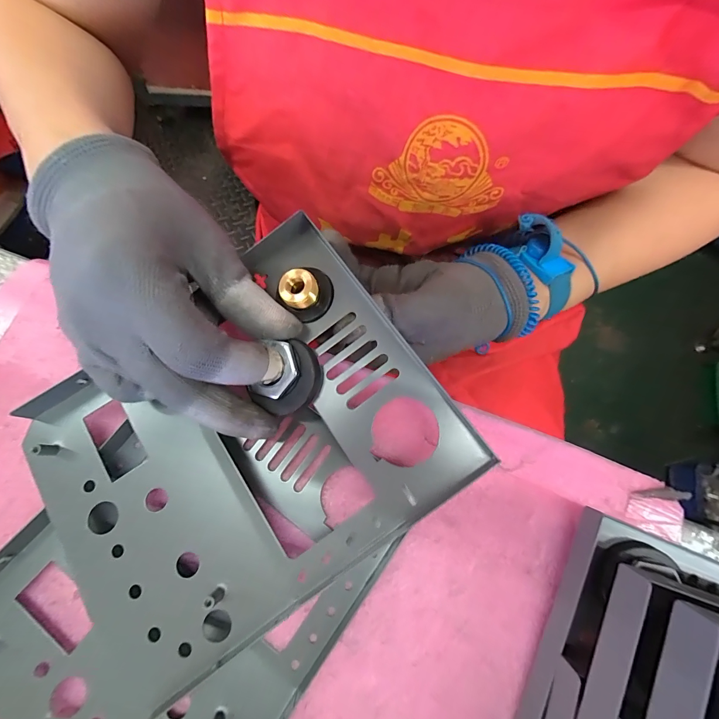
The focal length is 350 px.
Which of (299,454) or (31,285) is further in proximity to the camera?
(31,285)

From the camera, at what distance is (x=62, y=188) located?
144 millimetres

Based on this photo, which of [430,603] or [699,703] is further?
[430,603]

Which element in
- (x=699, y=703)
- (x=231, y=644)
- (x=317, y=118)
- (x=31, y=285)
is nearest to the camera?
(x=699, y=703)

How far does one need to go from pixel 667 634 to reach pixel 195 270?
216mm

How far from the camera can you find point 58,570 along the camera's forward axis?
179 mm

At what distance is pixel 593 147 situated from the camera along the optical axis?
189mm

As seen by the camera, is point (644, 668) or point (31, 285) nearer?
point (644, 668)

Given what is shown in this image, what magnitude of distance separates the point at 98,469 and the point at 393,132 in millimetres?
236

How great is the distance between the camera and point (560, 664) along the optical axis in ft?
0.49

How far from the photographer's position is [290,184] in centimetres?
23.4

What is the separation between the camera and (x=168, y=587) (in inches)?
6.36

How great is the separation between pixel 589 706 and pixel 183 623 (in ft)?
0.54

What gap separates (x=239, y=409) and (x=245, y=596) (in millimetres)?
84

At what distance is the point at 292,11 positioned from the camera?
17.2cm

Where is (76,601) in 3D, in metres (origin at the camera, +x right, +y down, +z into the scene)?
(-0.142, 0.121, 0.177)

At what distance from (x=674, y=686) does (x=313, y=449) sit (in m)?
0.16

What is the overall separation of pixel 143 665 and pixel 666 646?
0.20 meters

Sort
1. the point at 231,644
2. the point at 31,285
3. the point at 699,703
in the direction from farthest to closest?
the point at 31,285 > the point at 231,644 > the point at 699,703

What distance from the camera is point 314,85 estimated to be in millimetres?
191

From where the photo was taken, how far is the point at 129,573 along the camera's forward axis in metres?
0.17

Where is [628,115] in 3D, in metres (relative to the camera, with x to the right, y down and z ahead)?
(0.132, -0.120, 0.175)

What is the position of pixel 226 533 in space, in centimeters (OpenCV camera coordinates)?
(-6.3, 8.2, 16.7)
